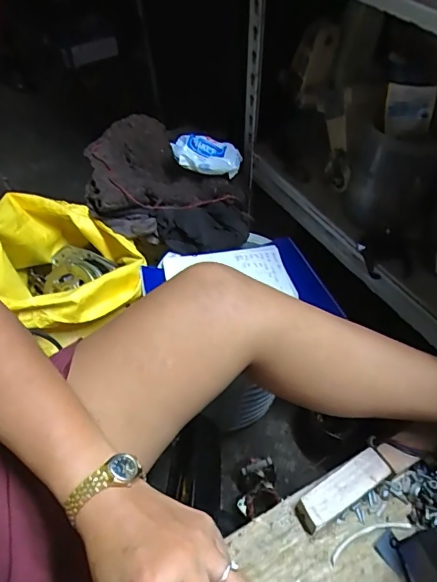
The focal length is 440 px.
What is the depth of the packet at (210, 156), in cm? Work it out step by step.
Opposite edges: (170, 144), (240, 164)
True span ≈ 13.4 cm
Span in the image = √((240 - 170)² + (164 - 144)²) = 73 px
Depth = focal length · true span / span in the image = 440 · 13.4 / 73 = 80.8 cm
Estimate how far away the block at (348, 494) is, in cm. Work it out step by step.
Opposite edges: (300, 521), (382, 458)
True span ≈ 13.4 cm
Span in the image = √((382 - 300)² + (521 - 458)²) = 103 px
Depth = focal length · true span / span in the image = 440 · 13.4 / 103 = 57.2 cm
